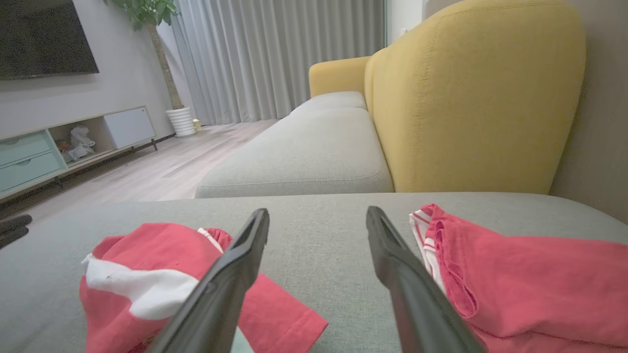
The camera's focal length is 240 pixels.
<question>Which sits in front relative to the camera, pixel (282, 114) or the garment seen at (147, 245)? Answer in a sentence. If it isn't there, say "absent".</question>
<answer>It's the garment seen at (147, 245).</answer>
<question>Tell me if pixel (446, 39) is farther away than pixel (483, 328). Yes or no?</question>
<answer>Yes.</answer>
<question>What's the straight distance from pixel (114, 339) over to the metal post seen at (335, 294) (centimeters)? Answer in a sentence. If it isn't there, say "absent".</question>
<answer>absent</answer>
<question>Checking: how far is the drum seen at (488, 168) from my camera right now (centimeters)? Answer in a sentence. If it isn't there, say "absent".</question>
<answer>absent</answer>
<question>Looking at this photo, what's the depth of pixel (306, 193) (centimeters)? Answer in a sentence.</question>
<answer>I'd estimate 61.4 cm.</answer>
